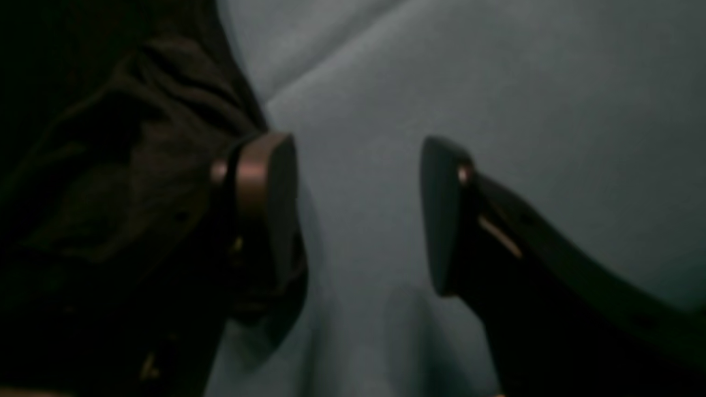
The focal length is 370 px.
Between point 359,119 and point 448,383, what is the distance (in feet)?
0.409

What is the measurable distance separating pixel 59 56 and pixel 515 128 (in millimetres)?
296

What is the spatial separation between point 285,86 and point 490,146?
10.9 cm

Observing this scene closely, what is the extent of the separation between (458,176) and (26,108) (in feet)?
0.930

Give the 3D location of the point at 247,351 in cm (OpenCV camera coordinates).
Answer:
(-5.1, 7.4, 18.6)

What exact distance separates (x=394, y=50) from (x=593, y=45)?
86mm

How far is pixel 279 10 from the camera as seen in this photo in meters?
0.203

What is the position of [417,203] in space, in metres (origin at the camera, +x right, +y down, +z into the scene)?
(0.030, 0.002, 0.172)

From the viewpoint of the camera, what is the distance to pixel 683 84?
0.472ft

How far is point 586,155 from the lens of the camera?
0.152 metres

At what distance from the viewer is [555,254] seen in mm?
67

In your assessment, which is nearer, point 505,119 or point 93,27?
point 505,119

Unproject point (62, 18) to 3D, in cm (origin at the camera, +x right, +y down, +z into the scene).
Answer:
(-20.4, -12.7, 25.6)

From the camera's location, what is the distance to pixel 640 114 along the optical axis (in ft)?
0.484

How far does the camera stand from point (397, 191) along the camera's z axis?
175 millimetres

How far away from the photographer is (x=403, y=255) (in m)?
0.171

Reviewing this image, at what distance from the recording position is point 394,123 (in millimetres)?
177

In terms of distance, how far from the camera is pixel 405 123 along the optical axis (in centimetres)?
17.6

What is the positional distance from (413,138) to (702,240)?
0.118 m
